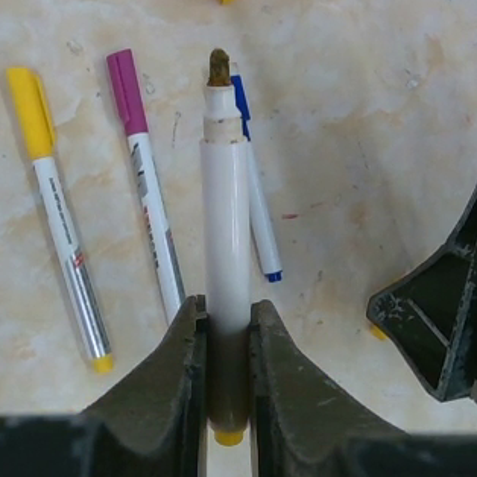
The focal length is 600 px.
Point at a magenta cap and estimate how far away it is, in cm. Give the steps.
Location: (122, 70)
Edges: (118, 52), (135, 132)
Size in pixels = √((135 - 118)² + (132 - 52)²) = 82 px
Actual size ≈ 3.8 cm
Depth = focal length × actual size / size in pixels = 600 × 3.8 / 82 = 27.8 cm
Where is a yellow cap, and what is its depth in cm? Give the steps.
Location: (25, 79)
Edges: (21, 67), (43, 156)
Size in pixels = √((43 - 21)² + (156 - 67)²) = 92 px
Actual size ≈ 4.0 cm
Depth = focal length × actual size / size in pixels = 600 × 4.0 / 92 = 26.1 cm
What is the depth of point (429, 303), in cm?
26.7
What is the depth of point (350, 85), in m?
0.328
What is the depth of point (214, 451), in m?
0.289
